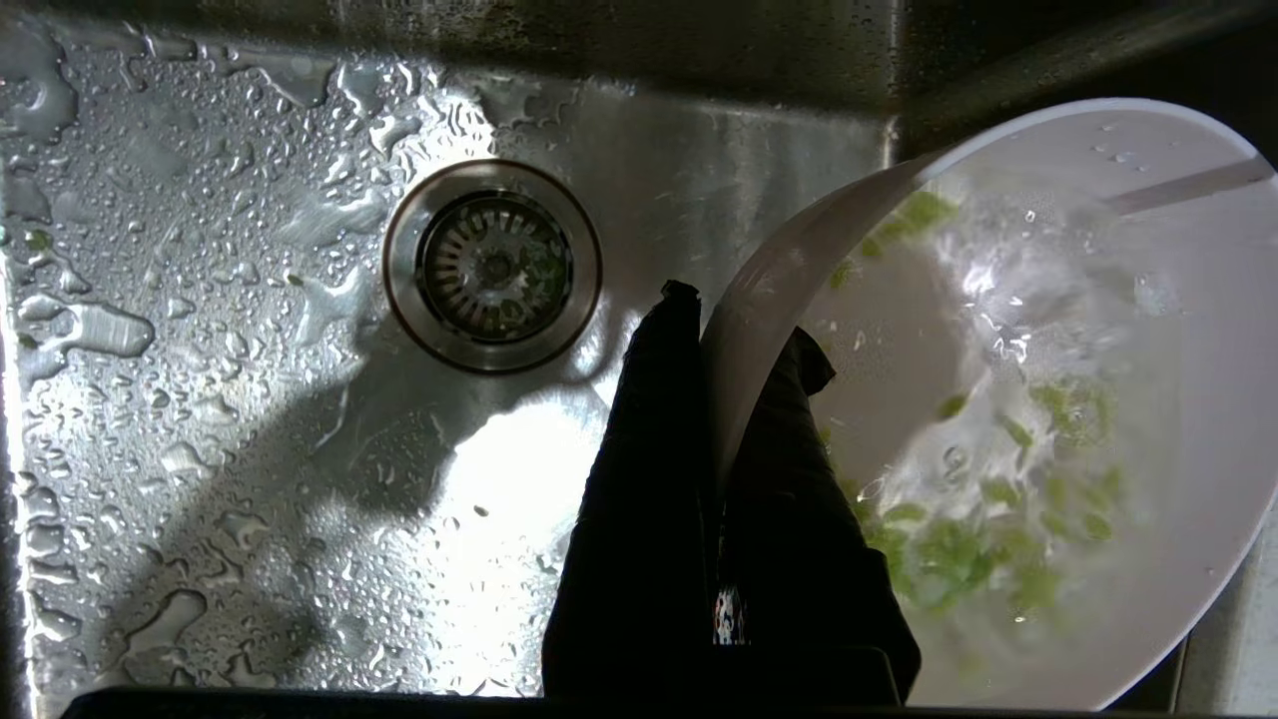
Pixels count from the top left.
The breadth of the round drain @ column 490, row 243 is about 4.5 inches.
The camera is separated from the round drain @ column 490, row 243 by 13.9 inches.
